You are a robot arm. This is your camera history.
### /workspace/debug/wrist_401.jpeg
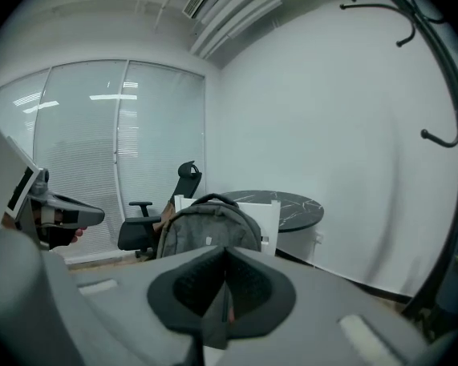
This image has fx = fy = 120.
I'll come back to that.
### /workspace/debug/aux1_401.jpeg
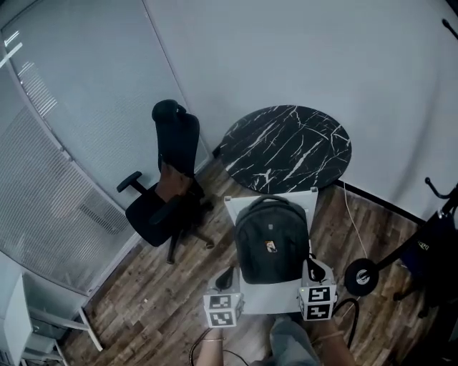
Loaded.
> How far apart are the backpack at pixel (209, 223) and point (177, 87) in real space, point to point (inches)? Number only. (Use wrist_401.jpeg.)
72.8
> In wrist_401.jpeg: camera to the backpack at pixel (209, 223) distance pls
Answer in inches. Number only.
13.0
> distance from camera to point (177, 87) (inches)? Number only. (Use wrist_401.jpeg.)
51.9
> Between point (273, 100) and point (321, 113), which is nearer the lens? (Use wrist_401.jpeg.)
point (321, 113)
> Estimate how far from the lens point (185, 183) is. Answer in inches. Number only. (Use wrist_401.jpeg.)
45.9
